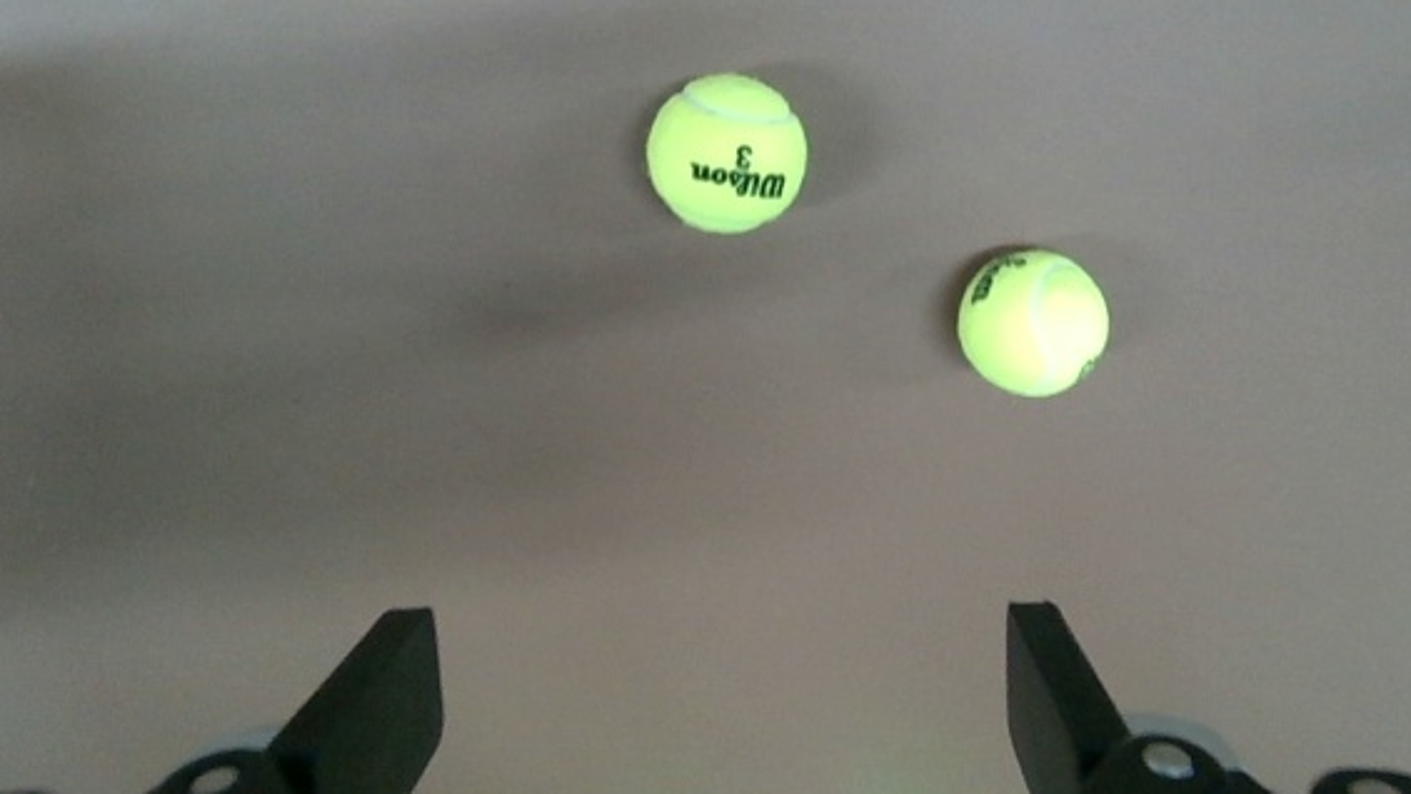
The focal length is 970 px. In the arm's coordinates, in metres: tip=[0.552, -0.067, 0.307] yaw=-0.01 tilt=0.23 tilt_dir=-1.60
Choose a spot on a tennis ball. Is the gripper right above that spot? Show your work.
Tennis ball: pixel (727, 153)
Going straight down, the gripper lands at: (757, 203)
Offset right in the image ≈ -0.011 m
Offset up in the image ≈ 0.023 m
Image right, in the arm's axes = (cos(yaw), sin(yaw)) = (cos(-0.01), sin(-0.01)) = (1.000, -0.010)
Image up, in the arm's axes = (-sin(yaw), cos(yaw)) = (0.010, 1.000)
Move = offset right × image right + offset up × image up = -0.011 × (1.000, -0.010) + 0.023 × (0.010, 1.000) = (-0.011, 0.023) m
New position = tip + move = (0.552, -0.067) + (-0.011, 0.023) = (0.541, -0.044) m
Length of the move = √((-0.011)² + 0.023²) = 0.025 m
Lined up (within 0.02 m)? 0.025 ≥ 0.02, so no
